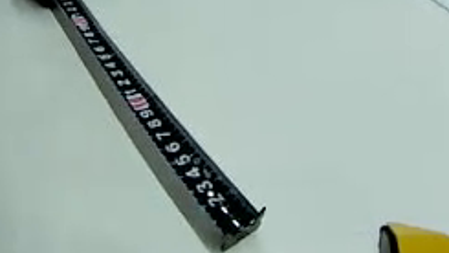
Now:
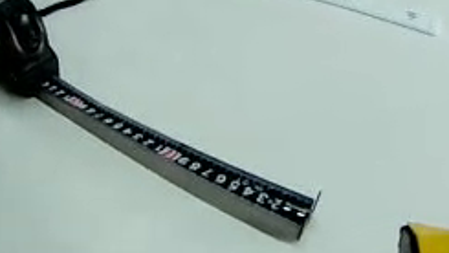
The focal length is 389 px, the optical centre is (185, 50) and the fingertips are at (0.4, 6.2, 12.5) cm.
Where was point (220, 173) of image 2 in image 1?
[176, 140]
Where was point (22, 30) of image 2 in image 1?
out of view
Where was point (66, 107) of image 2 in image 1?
[70, 25]
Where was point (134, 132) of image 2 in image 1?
[117, 68]
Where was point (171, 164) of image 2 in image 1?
[132, 113]
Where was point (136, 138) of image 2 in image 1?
[115, 75]
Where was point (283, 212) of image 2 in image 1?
[218, 213]
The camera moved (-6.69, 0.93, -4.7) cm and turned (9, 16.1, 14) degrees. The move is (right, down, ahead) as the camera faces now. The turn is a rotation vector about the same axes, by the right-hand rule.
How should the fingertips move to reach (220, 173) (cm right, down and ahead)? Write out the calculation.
Match in image 1: (176, 140)
Lens distortion: small
Corrected for the turn = (176, 140) rotated by (-9, -16.1, -14) degrees = (93, 226)
Shift in x = 93 - 220 = -127 px
Pixels from centre = 93 - 185 = -92 px
Depth = (focal length × move right - pixels from centre × move ahead) / shift = (389 × (-6.69) - (-92) × (-4.7)) / (-127) = (-2602.41 - 432.4) / (-127) = -3034.81 / (-127) = 23.9 cm
Right of the camera ≈ 2.3 cm
Down from the camera ≈ 7.9 cm
Offset = (right, down, depth) - fingertips = (2.3, 7.9, 23.9) - (0.4, 6.2, 12.5) = (1.9, 1.7, 11.4) cm
Is that point where the fingertips would close? no
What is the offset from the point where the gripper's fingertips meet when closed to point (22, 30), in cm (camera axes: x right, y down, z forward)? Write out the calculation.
Match in image 1: out of view, so can't triangulate
Depth ≈ 30.3 cm
Right of the camera ≈ -13.5 cm
Down from the camera ≈ -1.6 cm
Offset = (right, down, depth) - fingertips = (-13.5, -1.6, 30.3) - (0.4, 6.2, 12.5) = (-13.9, -7.8, 17.8) cm
Is that point where the fingertips would close? no
